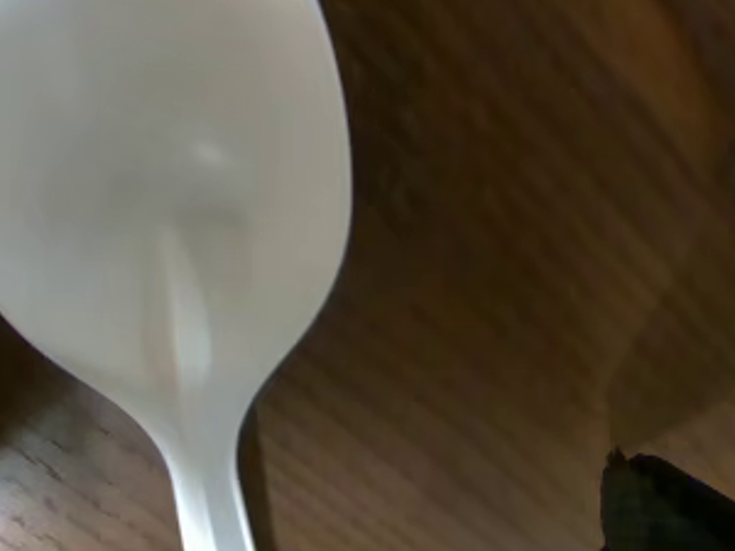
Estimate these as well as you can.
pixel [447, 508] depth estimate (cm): 11
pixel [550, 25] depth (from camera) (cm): 8
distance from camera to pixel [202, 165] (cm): 7
